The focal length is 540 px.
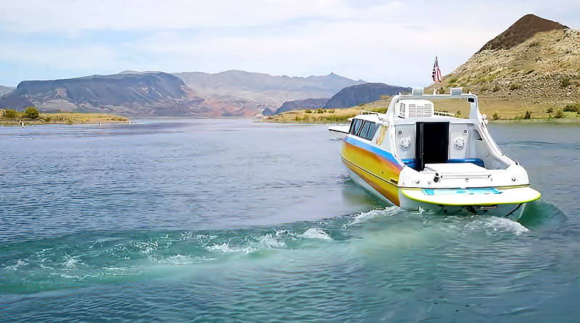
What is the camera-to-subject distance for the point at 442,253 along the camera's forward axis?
12812 millimetres

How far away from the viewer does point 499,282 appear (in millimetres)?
10758

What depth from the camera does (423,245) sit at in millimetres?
13523

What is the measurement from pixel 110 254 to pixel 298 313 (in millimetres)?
5983

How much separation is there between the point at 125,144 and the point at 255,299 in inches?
1974

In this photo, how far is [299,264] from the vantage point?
39.7 feet

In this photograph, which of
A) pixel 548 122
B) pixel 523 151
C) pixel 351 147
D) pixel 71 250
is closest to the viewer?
pixel 71 250

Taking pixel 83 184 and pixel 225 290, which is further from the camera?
pixel 83 184

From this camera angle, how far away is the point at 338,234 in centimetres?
1484

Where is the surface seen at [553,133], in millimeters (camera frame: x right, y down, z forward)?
(25445, -2730, 51938)

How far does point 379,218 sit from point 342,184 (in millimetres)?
8408

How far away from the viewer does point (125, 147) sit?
51344 mm

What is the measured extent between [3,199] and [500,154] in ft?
62.3

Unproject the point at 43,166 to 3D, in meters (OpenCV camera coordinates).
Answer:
(-15.62, 0.32, 34.03)

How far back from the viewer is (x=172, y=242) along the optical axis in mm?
14289

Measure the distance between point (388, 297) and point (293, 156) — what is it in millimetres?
28704

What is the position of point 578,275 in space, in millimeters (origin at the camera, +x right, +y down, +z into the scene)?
(5947, 2349, 11102)

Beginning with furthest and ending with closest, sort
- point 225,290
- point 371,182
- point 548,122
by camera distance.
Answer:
point 548,122 > point 371,182 > point 225,290

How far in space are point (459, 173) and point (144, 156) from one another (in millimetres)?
30051

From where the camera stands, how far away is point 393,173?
17.4 m

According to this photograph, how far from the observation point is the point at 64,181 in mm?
27031

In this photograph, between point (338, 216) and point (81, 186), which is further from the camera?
point (81, 186)

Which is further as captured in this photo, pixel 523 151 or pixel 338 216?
pixel 523 151
